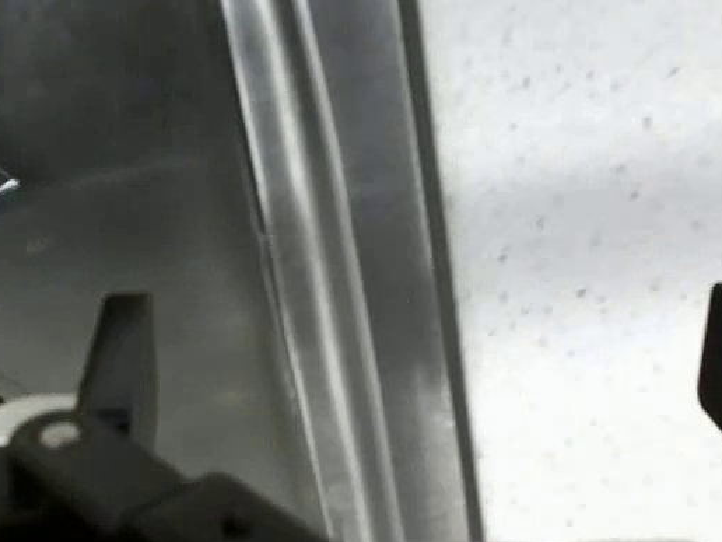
> How far off is point (652, 271) from whoever took this picture? Measure in centimetres.
About 31.8 cm.
> What's the distance between point (476, 98) and point (108, 310)? Measure in centimetres.
About 17.2 cm.
> What distance is point (108, 310) from the camera at? Measure in centimetres.
About 14.4 cm.
> Quick check: how far is point (535, 415) from point (560, 300)? Measure in centimetres.
About 4.0 cm.
> Can you estimate how far point (549, 352) is from point (652, 271)? Measure in centimetres.
About 3.9 cm.
> Depth of point (549, 352) from the viewer? Measure in centimetres.
About 32.6 cm.
> distance from camera to point (592, 114)? Measure in centimetres.
About 29.6 cm.
